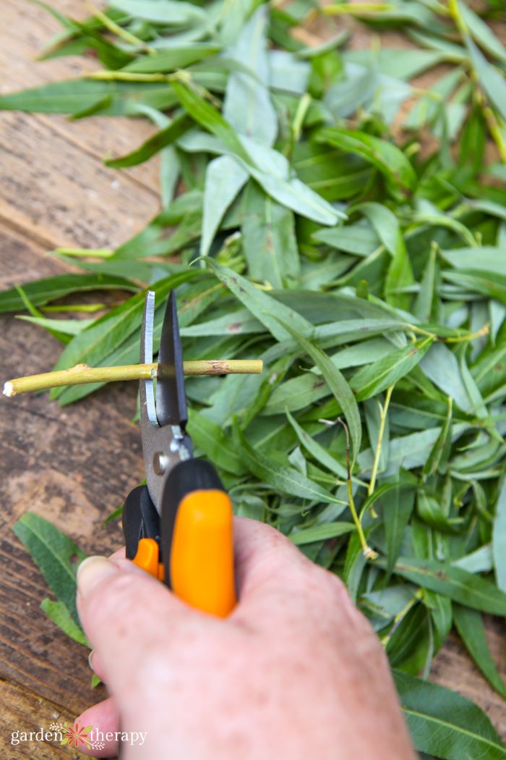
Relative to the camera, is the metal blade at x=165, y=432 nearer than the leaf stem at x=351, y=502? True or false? True
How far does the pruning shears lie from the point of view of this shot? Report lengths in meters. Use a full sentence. Looking through the camera, the pruning shears is about 0.283 metres away.
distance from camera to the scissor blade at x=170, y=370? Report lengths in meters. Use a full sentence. From the lens, the scissor blade at x=170, y=370 is about 0.307 metres away.
